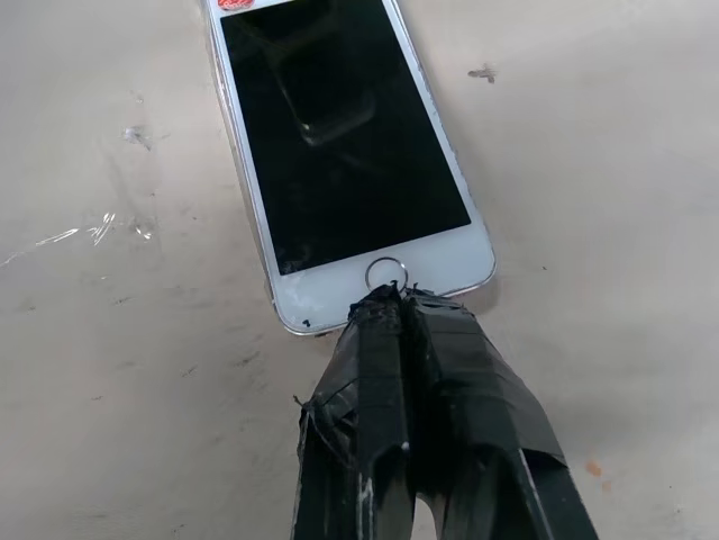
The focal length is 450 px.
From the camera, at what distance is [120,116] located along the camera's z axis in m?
0.131

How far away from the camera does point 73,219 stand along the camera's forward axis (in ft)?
0.408

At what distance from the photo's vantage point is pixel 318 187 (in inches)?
4.71

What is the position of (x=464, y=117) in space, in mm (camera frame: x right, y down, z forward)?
(32, -44, 127)

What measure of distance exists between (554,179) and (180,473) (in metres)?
0.122

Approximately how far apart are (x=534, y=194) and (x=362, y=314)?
66mm

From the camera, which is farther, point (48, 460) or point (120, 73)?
point (120, 73)

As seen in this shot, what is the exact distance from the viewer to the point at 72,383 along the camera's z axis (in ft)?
0.368

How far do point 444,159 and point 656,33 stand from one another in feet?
0.276

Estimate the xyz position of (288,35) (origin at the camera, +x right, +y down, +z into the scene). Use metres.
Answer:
(-0.020, -0.071, 0.133)

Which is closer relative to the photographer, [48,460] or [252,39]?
[48,460]

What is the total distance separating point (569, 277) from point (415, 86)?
6.9 centimetres

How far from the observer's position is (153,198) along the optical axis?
0.125 m

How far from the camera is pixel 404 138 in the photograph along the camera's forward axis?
0.123m

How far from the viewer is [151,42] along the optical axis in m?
0.136

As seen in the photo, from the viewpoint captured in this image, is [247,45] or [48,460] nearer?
[48,460]

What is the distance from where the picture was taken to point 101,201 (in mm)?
125

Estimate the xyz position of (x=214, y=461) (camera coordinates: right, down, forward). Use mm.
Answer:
(-33, 46, 105)

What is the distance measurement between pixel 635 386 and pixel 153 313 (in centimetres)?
12.3

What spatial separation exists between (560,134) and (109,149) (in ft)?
0.430

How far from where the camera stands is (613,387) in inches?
4.22
